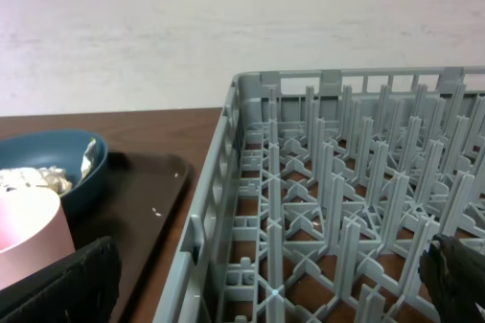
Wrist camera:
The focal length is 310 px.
Relative to my fingers, the cup at 17,245 is on my left.
In the gripper's forward direction, the gap from the tips to the cup at 17,245 measures 89 millimetres.
